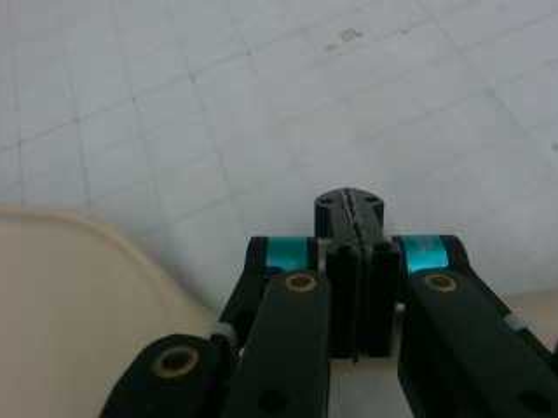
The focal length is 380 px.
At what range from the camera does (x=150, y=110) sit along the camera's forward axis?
0.485 ft

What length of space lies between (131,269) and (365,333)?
6.3 cm

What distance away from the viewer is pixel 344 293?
0.243ft

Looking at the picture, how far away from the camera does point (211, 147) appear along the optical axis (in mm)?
135

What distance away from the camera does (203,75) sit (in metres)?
0.150

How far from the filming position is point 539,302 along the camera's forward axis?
0.086 meters

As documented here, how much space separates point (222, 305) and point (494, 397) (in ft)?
0.226

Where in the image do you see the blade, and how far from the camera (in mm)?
(27, 305), 107 mm

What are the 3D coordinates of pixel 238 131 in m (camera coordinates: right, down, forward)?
(-0.014, -0.028, 0.136)

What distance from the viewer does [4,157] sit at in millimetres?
152

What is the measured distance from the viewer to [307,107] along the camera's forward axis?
0.135m

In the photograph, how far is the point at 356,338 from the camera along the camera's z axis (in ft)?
0.254

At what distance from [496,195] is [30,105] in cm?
17.8

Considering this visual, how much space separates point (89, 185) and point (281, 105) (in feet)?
0.242

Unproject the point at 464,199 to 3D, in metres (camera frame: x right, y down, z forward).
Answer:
(0.056, -0.003, 0.110)

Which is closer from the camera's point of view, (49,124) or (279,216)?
(279,216)

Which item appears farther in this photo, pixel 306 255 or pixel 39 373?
pixel 39 373
